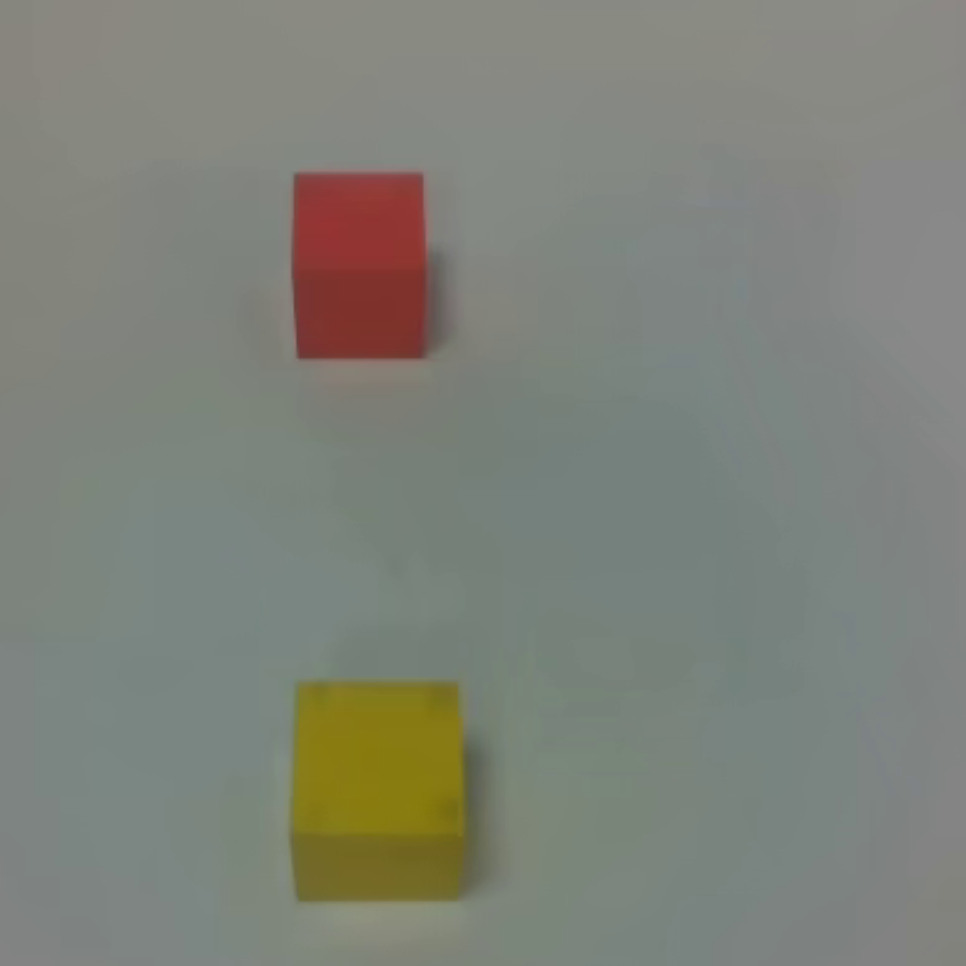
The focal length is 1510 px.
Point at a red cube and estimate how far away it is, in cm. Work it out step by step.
Pixel: (359, 262)
Edge pixels: (361, 175), (361, 357)
Span in the image = 357 - 175 = 182 px
Physical span: about 5.4 cm
Distance = focal length * physical span / span in the image = 1510 * 5.4 / 182 = 44.8 cm
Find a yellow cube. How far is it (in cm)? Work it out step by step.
Pixel: (374, 787)
Edge pixels: (379, 680), (379, 900)
Span in the image = 900 - 680 = 220 px
Physical span: about 5.3 cm
Distance = focal length * physical span / span in the image = 1510 * 5.3 / 220 = 36.4 cm
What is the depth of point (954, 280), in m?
0.50
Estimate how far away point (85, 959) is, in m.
0.36
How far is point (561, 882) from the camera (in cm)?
37.4
